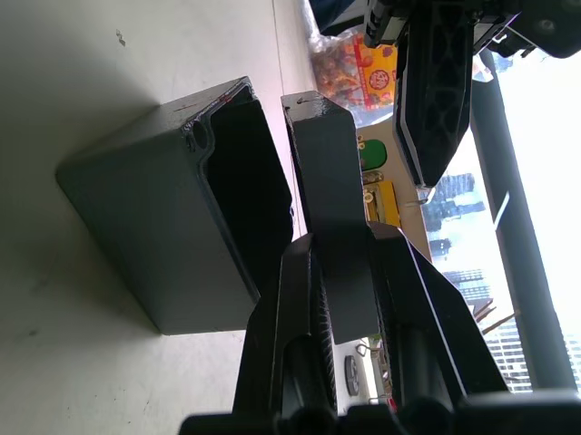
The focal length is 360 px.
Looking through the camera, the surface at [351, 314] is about 4.1 inches away.
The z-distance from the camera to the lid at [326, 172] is 3.5 inches.
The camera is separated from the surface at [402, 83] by 5.7 inches.
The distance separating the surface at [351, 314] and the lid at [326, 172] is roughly 1.7 inches.
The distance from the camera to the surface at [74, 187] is 4.0 inches.
